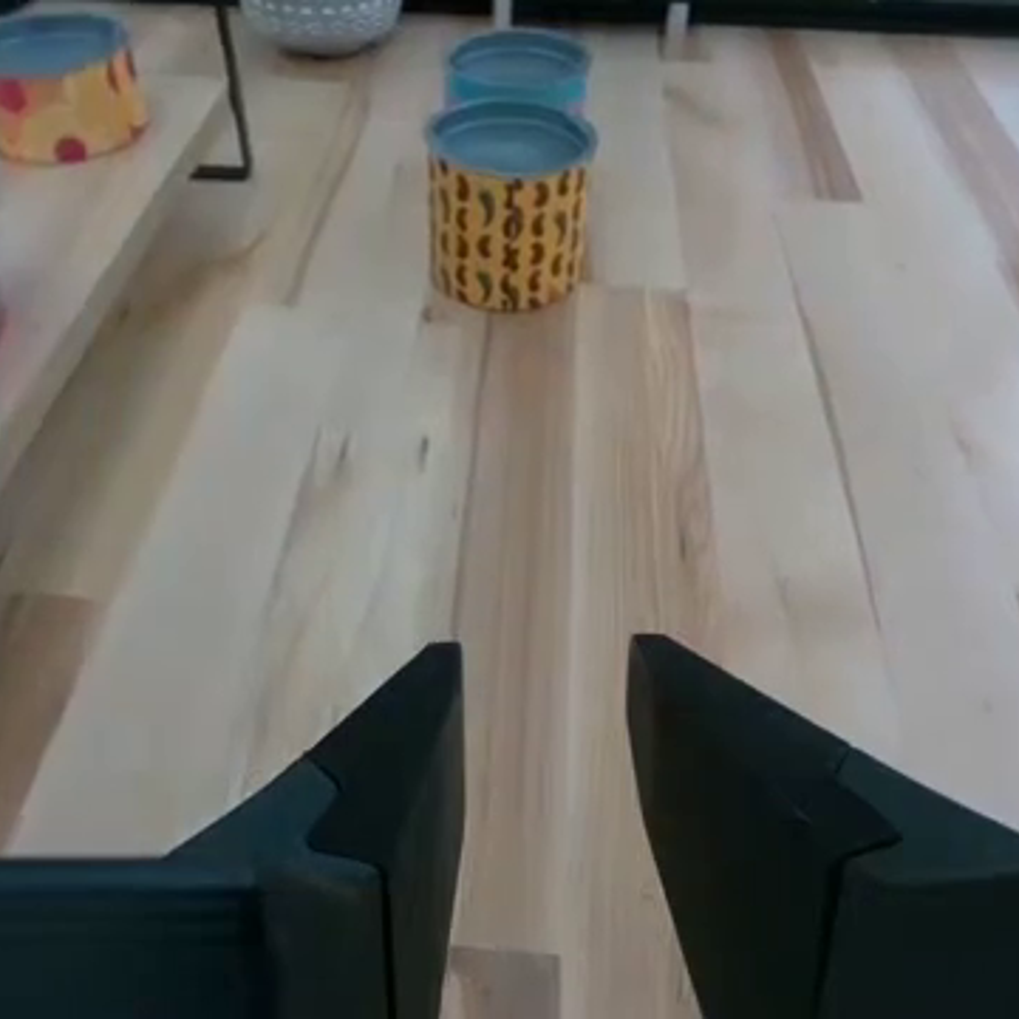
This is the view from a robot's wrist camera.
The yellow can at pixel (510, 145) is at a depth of 341 mm.
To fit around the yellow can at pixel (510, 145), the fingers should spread 57 mm.
